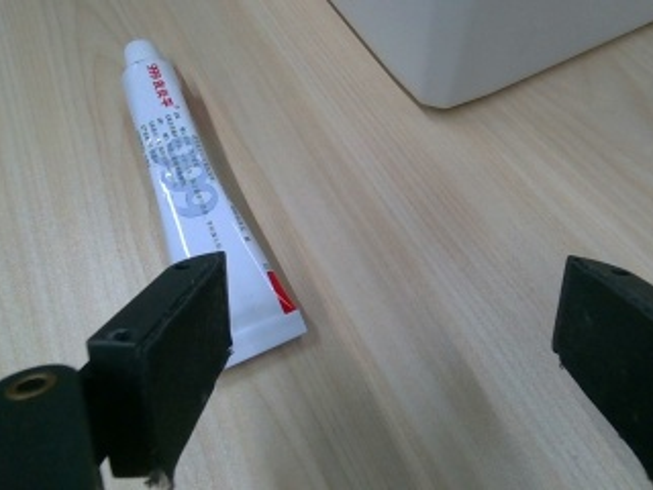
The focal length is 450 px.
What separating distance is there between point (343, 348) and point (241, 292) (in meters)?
0.035

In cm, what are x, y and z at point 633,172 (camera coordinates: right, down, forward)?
(11.2, -2.7, 15.6)

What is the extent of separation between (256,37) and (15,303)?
0.141m

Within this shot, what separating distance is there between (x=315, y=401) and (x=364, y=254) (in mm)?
49

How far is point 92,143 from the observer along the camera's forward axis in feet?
0.585

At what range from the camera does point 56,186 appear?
0.170 meters

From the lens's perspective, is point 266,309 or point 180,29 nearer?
point 266,309

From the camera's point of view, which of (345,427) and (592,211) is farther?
(592,211)

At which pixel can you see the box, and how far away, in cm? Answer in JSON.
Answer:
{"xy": [486, 45], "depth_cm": 14.8}

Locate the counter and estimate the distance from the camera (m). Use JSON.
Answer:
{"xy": [445, 266], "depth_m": 0.145}

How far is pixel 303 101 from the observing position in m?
0.181

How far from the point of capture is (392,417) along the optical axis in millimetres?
126

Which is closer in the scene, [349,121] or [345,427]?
[345,427]

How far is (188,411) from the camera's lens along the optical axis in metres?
0.075

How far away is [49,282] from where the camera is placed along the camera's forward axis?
0.501 feet

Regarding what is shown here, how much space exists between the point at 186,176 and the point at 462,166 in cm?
9.7

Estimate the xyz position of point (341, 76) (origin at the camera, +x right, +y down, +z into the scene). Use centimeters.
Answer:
(0.7, -7.1, 18.5)

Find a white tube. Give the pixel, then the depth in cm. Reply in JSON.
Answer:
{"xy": [196, 194], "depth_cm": 14.4}

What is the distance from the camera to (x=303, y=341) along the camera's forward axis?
0.138 metres

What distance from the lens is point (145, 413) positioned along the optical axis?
0.210ft
